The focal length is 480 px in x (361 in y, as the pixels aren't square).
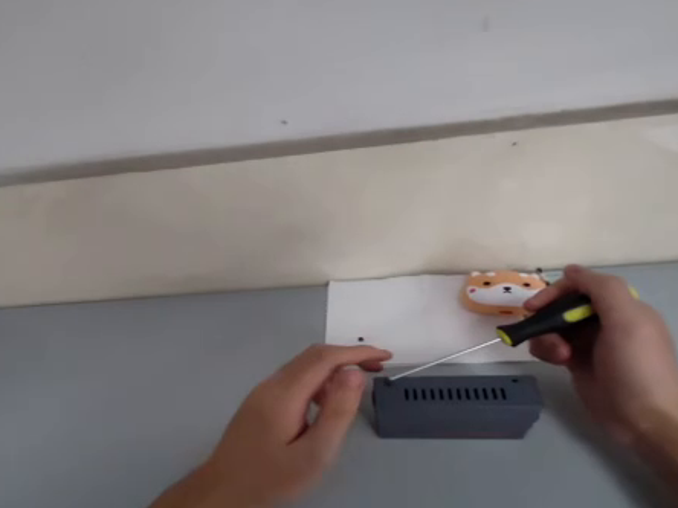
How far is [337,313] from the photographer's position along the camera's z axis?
42.3 centimetres

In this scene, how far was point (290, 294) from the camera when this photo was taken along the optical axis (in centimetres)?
45.6

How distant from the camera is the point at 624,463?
0.273 m

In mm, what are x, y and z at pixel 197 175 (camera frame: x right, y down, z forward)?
(-113, -81, 379)

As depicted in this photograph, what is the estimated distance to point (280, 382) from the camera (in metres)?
0.277

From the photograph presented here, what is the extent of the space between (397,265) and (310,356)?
187 millimetres

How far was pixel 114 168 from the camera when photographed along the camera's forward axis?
0.379m

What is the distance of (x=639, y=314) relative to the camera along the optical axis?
25.1cm

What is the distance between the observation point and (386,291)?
441mm

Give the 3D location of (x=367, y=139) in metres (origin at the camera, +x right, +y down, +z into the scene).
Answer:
(0.019, -0.109, 0.357)

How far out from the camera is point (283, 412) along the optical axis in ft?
0.861

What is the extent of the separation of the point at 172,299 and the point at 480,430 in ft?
1.052

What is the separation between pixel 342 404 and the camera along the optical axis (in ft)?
0.860

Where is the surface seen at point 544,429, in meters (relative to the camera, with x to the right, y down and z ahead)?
(0.135, 0.154, 0.316)

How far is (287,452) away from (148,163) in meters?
0.295
